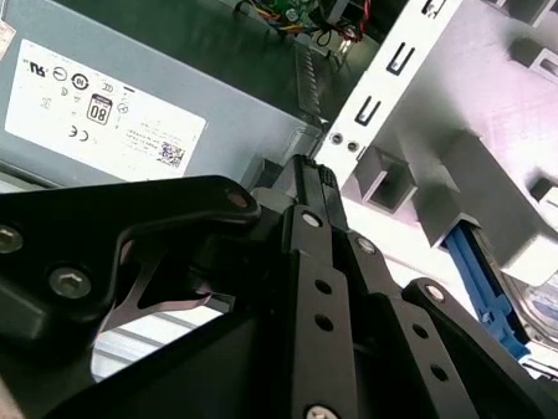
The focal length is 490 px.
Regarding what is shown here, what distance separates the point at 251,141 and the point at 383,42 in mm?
67

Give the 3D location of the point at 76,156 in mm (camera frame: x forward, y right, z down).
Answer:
(213, -89, -23)

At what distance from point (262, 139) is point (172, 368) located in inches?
5.81

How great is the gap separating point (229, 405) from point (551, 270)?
9.53 inches

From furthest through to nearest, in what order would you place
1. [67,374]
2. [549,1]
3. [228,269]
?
[549,1] → [228,269] → [67,374]

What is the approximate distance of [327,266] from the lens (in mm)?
102

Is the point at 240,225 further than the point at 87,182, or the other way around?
the point at 87,182

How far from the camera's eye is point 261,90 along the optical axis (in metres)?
0.212

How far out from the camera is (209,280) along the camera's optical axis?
0.114 m

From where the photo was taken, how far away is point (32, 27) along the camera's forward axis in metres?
0.186

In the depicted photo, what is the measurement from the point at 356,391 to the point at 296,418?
0.042 ft

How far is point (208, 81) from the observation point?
19.6 cm

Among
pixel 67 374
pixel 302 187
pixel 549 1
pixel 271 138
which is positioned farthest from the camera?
pixel 549 1

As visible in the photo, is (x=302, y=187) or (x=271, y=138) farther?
(x=271, y=138)

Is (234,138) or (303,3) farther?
(303,3)

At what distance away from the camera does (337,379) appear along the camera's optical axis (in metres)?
0.071

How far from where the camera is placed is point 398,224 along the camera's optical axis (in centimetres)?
41.8

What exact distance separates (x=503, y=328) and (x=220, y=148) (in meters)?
0.194

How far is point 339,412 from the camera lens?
66mm

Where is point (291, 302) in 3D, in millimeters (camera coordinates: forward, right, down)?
(85, 2, 16)

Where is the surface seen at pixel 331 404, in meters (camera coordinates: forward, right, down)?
(0.066, 0.007, 0.026)

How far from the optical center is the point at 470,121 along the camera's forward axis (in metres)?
0.364

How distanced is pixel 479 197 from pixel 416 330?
0.807 feet
